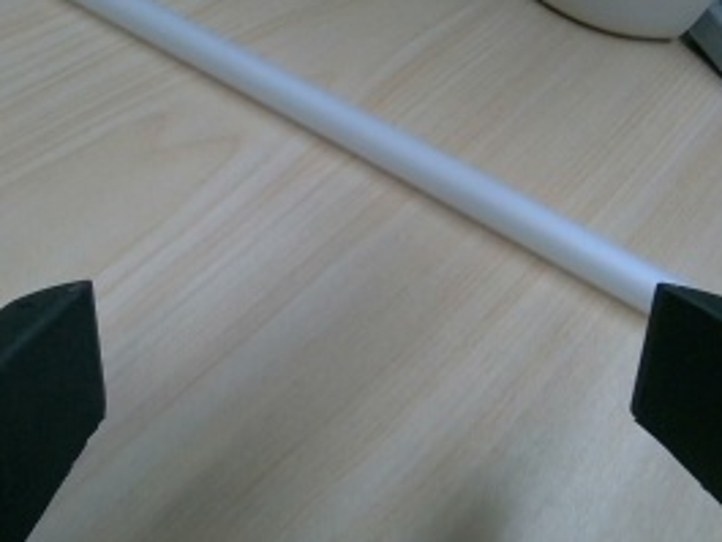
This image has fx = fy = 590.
the spot at [508, 221] depth (from camera) ... 16.0cm
the spot at [350, 532] observed depth ... 11.8cm
est. distance the spot at [467, 189] to the spot at [115, 126] ... 10.2cm
closest between the spot at [377, 205] and the spot at [480, 34] ... the spot at [377, 205]
